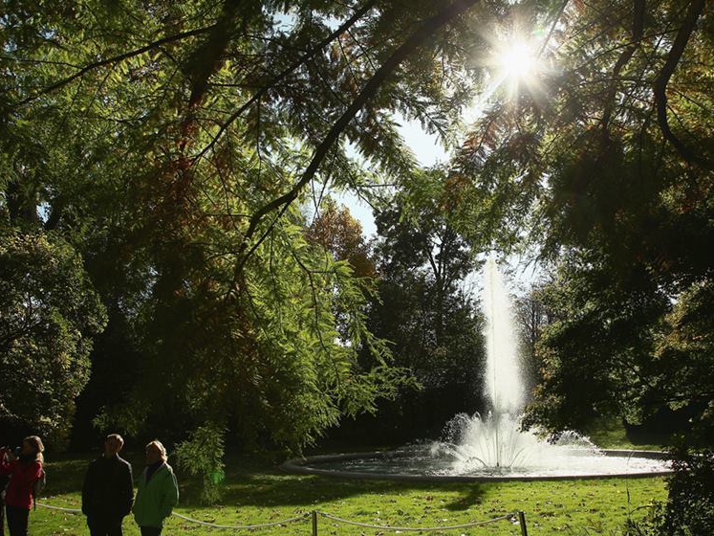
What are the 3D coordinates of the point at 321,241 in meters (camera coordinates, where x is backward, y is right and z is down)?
(-5.19, -0.27, -0.20)

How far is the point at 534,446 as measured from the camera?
1763cm

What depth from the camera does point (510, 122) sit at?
397 centimetres

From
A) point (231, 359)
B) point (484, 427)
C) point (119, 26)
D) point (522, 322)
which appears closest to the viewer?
point (231, 359)

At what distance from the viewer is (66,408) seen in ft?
50.4

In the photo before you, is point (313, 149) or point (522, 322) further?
point (522, 322)

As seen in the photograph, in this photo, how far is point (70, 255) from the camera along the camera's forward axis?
507 cm

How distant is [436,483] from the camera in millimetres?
13258

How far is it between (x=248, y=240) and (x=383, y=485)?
10.4 m

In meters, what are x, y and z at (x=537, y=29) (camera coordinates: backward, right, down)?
(-3.70, 1.00, -1.32)

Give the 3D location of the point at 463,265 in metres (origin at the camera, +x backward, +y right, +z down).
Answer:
(-30.71, 4.87, -0.11)

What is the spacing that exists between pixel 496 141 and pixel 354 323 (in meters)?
1.45

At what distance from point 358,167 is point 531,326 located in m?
35.4

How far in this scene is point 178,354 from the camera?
10.6 ft

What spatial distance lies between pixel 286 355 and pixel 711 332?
6.02 metres

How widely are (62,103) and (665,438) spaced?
25.0 m

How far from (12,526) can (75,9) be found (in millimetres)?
5190

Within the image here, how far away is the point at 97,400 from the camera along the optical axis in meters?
22.4

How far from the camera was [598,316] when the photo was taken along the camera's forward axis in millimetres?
9452

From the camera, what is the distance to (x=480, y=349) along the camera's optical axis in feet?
94.0

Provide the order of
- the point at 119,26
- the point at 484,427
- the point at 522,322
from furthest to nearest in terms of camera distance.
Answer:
the point at 522,322
the point at 484,427
the point at 119,26

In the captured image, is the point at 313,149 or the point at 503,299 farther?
the point at 503,299

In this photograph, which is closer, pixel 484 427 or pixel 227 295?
pixel 227 295
